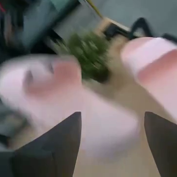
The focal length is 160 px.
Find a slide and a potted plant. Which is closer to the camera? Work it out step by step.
Slide: pixel (43, 93), depth ≈ 22.0 cm
Potted plant: pixel (87, 56), depth ≈ 47.1 cm
Compare the depths: 22.0 < 47.1
Answer: slide
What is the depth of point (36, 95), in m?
0.212
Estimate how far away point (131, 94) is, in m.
0.521
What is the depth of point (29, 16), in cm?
112.6
